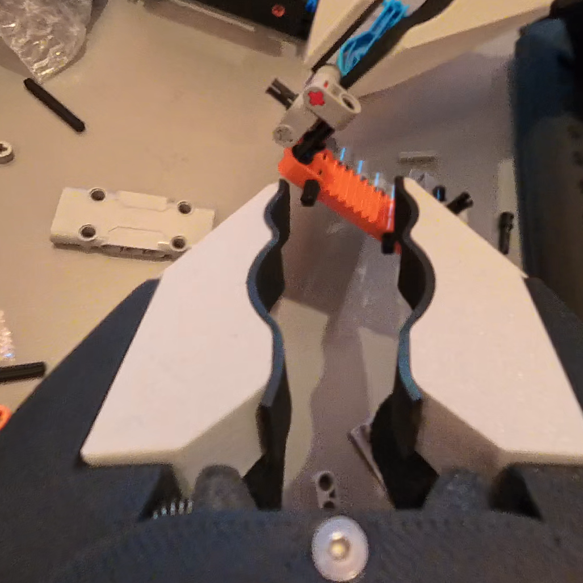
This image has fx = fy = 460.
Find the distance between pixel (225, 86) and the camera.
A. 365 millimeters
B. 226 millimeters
B

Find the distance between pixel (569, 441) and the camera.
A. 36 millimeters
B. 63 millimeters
B

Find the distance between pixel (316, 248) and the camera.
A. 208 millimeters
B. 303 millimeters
A

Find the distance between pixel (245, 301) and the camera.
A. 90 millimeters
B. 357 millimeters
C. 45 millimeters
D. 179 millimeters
A

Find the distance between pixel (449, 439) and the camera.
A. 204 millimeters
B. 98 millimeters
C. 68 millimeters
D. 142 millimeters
C

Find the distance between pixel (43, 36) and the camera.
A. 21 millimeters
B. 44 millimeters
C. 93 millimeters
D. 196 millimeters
D

